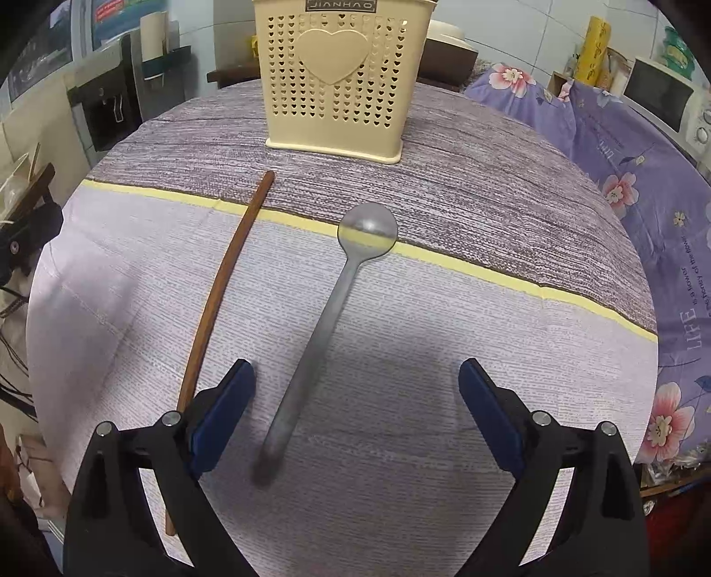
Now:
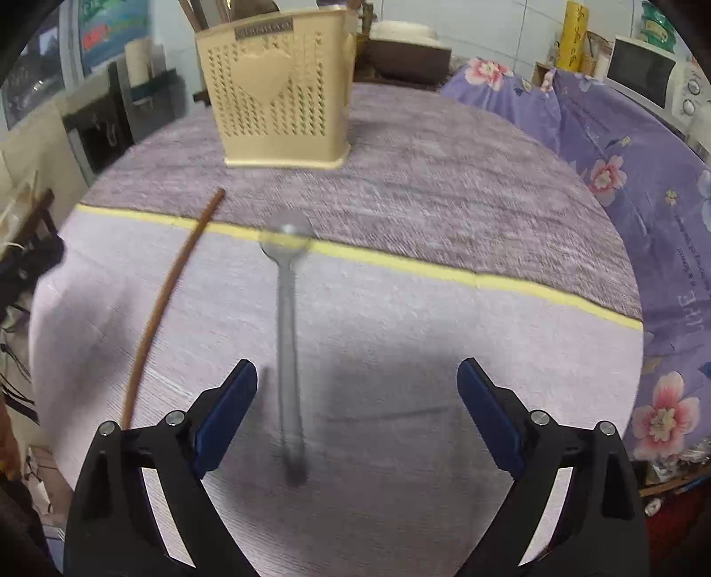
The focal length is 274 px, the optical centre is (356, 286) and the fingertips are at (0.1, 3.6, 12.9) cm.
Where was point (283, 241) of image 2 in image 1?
[366, 240]
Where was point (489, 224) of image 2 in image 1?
[542, 238]
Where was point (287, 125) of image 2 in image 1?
[348, 112]
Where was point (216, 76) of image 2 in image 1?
[274, 47]
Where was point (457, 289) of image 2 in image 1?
[526, 300]
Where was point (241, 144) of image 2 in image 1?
[290, 126]
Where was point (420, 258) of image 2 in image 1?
[493, 267]
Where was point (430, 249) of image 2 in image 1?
[500, 258]
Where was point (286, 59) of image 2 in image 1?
[362, 41]
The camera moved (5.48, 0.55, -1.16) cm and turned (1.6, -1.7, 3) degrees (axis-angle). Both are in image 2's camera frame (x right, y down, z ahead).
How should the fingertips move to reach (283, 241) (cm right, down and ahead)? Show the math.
Same point in image 1: (366, 240)
Lens distortion: small
Without the rotation = (366, 240) rotated by (-1.6, 1.7, -3) degrees = (372, 247)
Shift in x = 372 - 283 = 89 px
Pixels from centre = 372 - 356 = 16 px
Depth = (focal length · move right - pixels from centre · move ahead) / shift = (274 · 5.48 - 16 · (-1.16)) / 89 = (1501.52 - (-18.56)) / 89 = 1520.08 / 89 = 17.1 cm
Right of the camera ≈ -4.7 cm
Down from the camera ≈ -2.9 cm
From the fingertips = (right, down, depth) - fingertips = (-4.7, -2.9, 17.1) - (0.1, 3.6, 12.9) = (-4.8, -6.5, 4.2) cm
If I closed now, would that point be between the fingertips? no
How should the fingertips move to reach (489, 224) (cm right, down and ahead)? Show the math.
Same point in image 1: (542, 238)
Lens distortion: too large to triangulate
Depth by eye ≈ 20.0 cm
Right of the camera ≈ 10.8 cm
Down from the camera ≈ -5.0 cm
From the fingertips = (right, down, depth) - fingertips = (10.8, -5.0, 20.0) - (0.1, 3.6, 12.9) = (10.7, -8.6, 7.1) cm
If I closed now, would that point be between the fingertips? no
